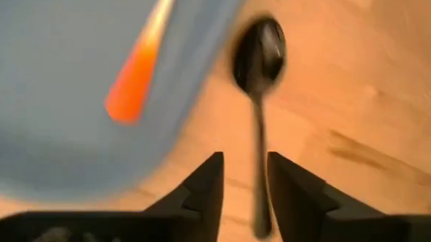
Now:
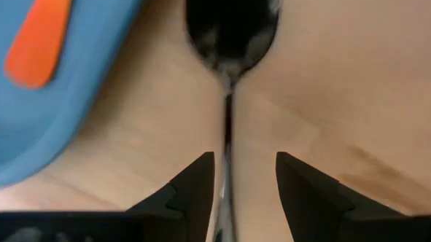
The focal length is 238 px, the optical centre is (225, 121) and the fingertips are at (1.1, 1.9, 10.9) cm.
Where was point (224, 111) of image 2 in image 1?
[256, 119]
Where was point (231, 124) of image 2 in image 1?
[263, 128]
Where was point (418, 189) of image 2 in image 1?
[370, 151]
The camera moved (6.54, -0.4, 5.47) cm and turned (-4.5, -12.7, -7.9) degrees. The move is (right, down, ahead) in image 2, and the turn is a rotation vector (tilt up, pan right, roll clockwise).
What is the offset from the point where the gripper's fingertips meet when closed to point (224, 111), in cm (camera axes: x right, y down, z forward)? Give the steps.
Match in image 1: (256, 119)
Lens distortion: small
With the camera's turn undone = (256, 119) rotated by (4.5, 12.7, 7.9) degrees = (314, 108)
Shift in x = 314 - 224 = 90 px
Pixels from centre = 314 - 225 = 89 px
Depth = (focal length · move right - pixels from centre · move ahead) / shift = (238 · 6.54 - 89 · 5.47) / 90 = (1556.52 - 486.83) / 90 = 1069.69 / 90 = 11.9 cm
Right of the camera = (x - centre x) · depth / focal length = (224 - 225) · 11.9 / 238 = -0.1 cm
Down from the camera = (y - centre y) · depth / focal length = (111 - 121) · 11.9 / 238 = -0.5 cm
Offset = (right, down, depth) - fingertips = (-0.1, -0.5, 11.9) - (1.1, 1.9, 10.9) = (-1.2, -2.4, 1.0) cm
Would closing now pinch that exact spot? no
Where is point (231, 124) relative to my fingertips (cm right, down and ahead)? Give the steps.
Match in image 1: (263, 128)
Lens distortion: small
With the camera's turn undone = (263, 128) rotated by (4.5, 12.7, 7.9) degrees = (320, 118)
Shift in x = 320 - 231 = 89 px
Pixels from centre = 320 - 225 = 95 px
Depth = (focal length · move right - pixels from centre · move ahead) / shift = (238 · 6.54 - 95 · 5.47) / 89 = (1556.52 - 519.65) / 89 = 1036.87 / 89 = 11.7 cm
Right of the camera = (x - centre x) · depth / focal length = (231 - 225) · 11.7 / 238 = 0.3 cm
Down from the camera = (y - centre y) · depth / focal length = (124 - 121) · 11.7 / 238 = 0.1 cm
Offset = (right, down, depth) - fingertips = (0.3, 0.1, 11.7) - (1.1, 1.9, 10.9) = (-0.8, -1.8, 0.8) cm
Would closing now pinch that exact spot? maybe
